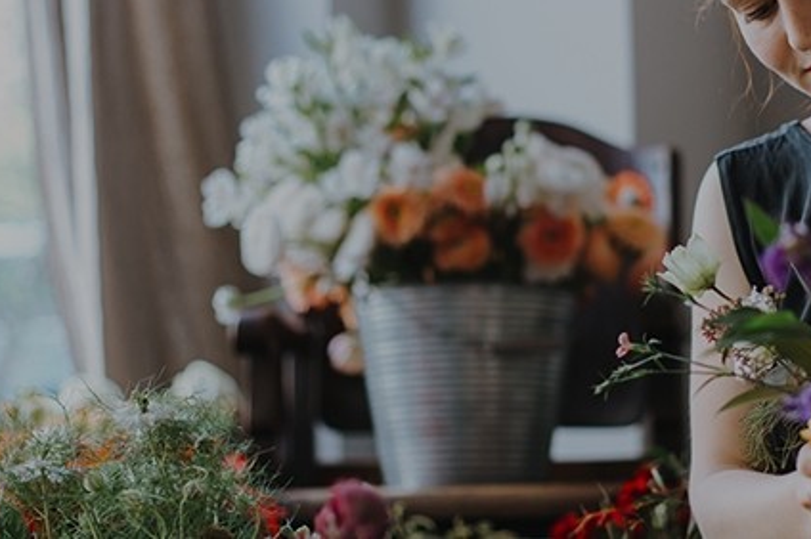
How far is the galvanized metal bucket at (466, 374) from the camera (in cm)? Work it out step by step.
Edges: (356, 318), (573, 318)
Real size ≈ 29.4 cm
Size in the image = 573 - 356 = 217 px
Focal length ≈ 2110 px
Depth = focal length × real size / size in the image = 2110 × 29.4 / 217 = 285.9 cm
